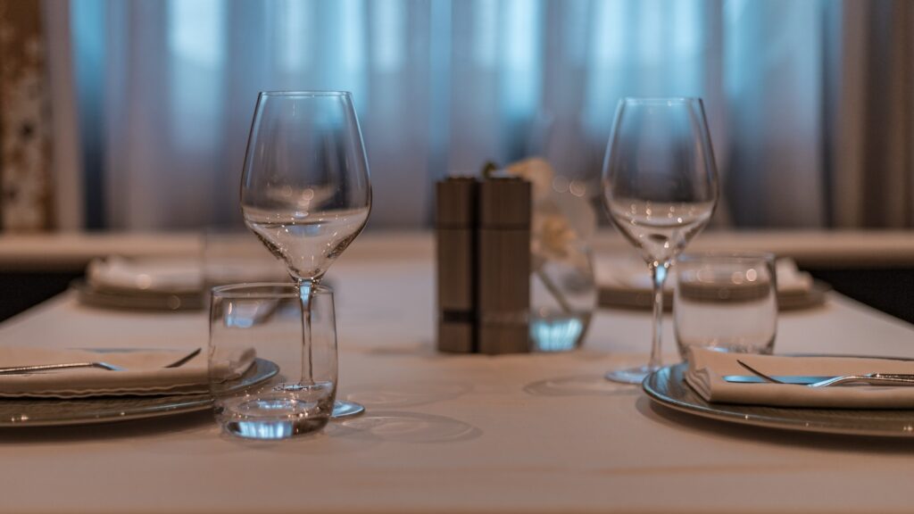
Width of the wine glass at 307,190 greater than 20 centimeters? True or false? false
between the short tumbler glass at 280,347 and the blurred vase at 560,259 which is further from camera the blurred vase
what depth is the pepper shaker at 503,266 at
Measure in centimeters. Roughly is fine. approx. 136 centimeters
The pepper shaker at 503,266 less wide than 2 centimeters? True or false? false
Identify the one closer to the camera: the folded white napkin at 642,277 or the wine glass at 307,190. the wine glass
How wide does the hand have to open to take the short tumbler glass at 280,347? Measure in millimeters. approx. 83 millimeters
